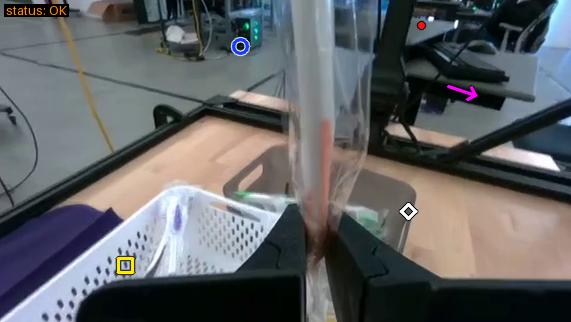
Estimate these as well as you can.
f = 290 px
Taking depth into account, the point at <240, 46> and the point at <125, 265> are 492 cm apart.
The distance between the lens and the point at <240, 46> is 476 cm.
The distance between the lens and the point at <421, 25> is 114 cm.
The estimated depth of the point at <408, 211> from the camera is 33 cm.
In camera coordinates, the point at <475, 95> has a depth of 80 cm.
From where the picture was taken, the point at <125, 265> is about 27 cm away.
